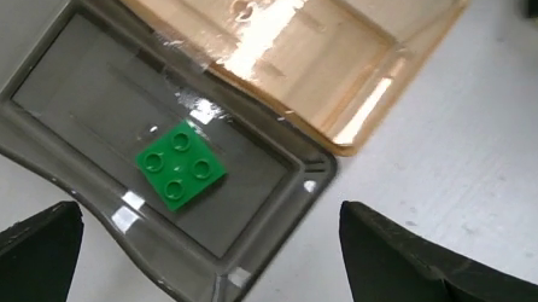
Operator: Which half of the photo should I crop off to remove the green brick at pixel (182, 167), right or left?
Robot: left
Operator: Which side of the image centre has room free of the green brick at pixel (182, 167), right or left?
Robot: right
